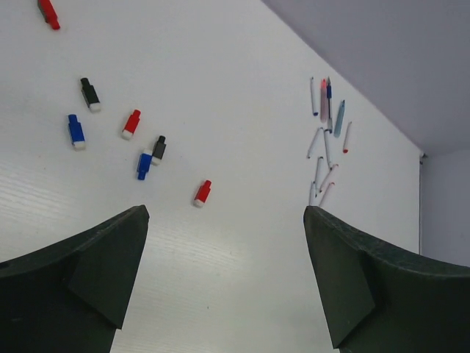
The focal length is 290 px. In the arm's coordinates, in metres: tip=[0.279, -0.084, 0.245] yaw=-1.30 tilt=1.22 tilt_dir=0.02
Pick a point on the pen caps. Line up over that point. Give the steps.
Pen caps: at (144, 165)
Where the gripper would land: (118, 236)
Error right in the image ~ 0.021 m
Error up in the image ~ 0.088 m
Image right, in the arm's axes = (cos(yaw), sin(yaw)) = (cos(-1.30), sin(-1.30)) = (0.267, -0.964)
Image up, in the arm's axes = (-sin(yaw), cos(yaw)) = (0.964, 0.267)
Move = error right * image right + error up * image up = 0.021 * (0.267, -0.964) + 0.088 * (0.964, 0.267) = (0.090, 0.003) m
Target = tip + move = (0.279, -0.084) + (0.090, 0.003) = (0.369, -0.081) m
Length of the move = sqrt(0.090**2 + 0.003**2) = 0.090 m
Already lined up (within 0.02 m)? 0.090 >= 0.02, so no
